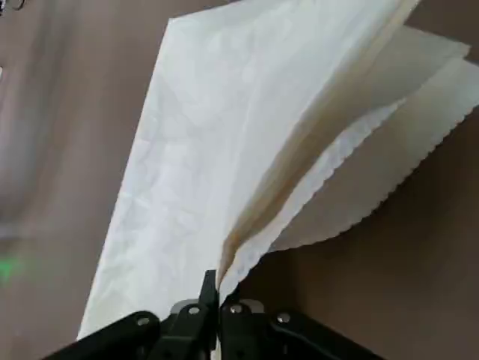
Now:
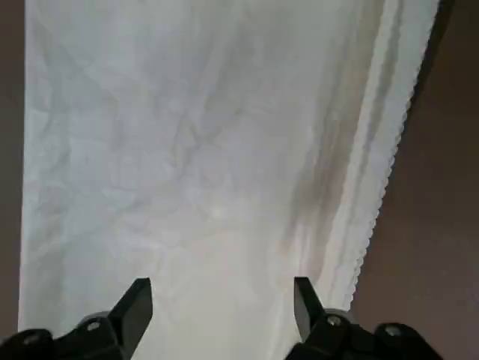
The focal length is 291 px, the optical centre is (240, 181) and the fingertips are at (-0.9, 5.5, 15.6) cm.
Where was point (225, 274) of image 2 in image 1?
out of view
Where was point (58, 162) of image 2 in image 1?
[149, 183]
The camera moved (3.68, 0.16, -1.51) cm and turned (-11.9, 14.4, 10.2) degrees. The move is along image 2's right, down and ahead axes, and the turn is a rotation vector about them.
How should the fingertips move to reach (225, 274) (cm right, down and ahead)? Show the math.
In image 1: out of view, so can't triangulate
Depth by eye ~ 24.4 cm
Right of the camera = (x - centre x) * depth / focal length = (225 - 240) * 24.4 / 291 = -1.3 cm
Down from the camera = (y - centre y) * depth / focal length = (274 - 181) * 24.4 / 291 = 7.8 cm
Offset = (right, down, depth) - fingertips = (-1.3, 7.8, 24.4) - (-0.9, 5.5, 15.6) = (-0.4, 2.3, 8.8) cm
Between the fingers? no
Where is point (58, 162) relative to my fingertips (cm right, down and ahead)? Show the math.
In image 1: (149, 183)
Lens distortion: too large to triangulate
Depth by eye ~ 31.4 cm
Right of the camera ~ -19.8 cm
Down from the camera ~ -2.1 cm
Offset = (right, down, depth) - fingertips = (-19.8, -2.1, 31.4) - (-0.9, 5.5, 15.6) = (-18.9, -7.6, 15.8) cm
Between the fingers? no
